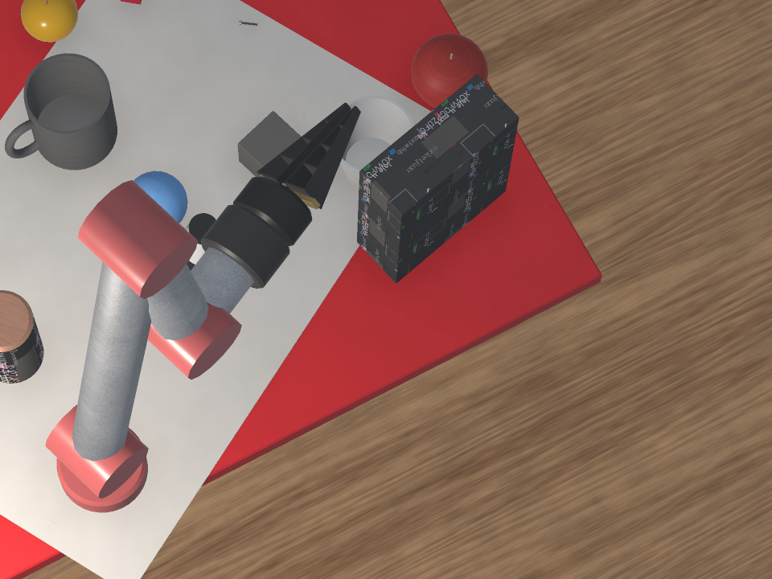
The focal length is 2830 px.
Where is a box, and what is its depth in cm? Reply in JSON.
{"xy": [436, 178], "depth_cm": 282.3}
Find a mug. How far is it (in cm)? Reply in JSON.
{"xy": [67, 113], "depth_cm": 306.5}
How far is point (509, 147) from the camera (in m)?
2.914
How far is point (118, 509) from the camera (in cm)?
293.0
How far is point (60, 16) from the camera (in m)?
3.049
